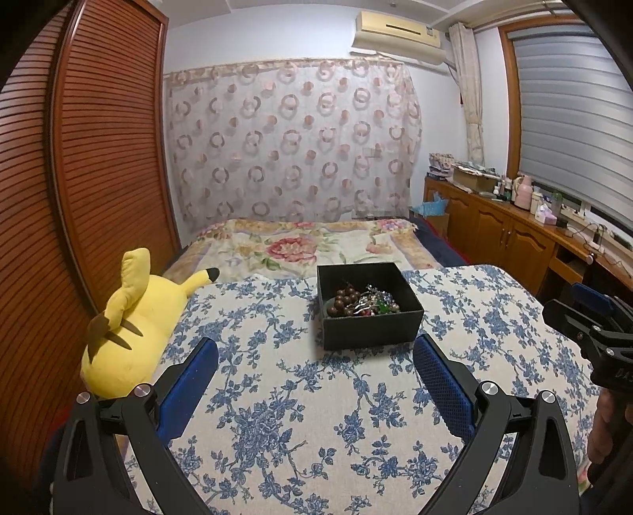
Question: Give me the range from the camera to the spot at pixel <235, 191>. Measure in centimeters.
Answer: 202.3 centimeters

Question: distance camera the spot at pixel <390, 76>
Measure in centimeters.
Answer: 161.7 centimeters

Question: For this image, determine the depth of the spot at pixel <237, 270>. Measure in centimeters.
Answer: 101.2 centimeters

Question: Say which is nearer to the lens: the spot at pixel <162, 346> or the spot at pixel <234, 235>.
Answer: the spot at pixel <162, 346>

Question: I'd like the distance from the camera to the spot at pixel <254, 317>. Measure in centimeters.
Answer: 36.4 centimeters

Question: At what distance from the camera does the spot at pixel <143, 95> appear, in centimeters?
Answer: 68.9 centimeters

